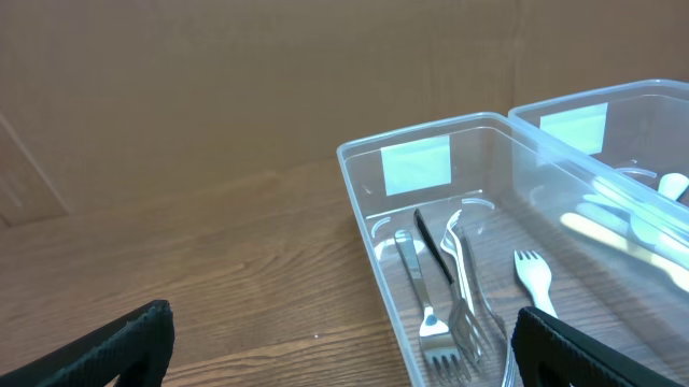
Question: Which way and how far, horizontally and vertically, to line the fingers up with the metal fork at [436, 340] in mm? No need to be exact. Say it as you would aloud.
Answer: Seventy-one millimetres right, one hundred forty-seven millimetres down

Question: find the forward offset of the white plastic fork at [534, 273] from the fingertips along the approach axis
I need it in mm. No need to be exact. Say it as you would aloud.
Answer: One hundred seventy millimetres

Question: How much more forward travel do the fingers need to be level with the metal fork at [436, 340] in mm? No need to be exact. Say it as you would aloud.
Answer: One hundred twenty-one millimetres

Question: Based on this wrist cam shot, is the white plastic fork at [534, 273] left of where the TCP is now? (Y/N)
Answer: N

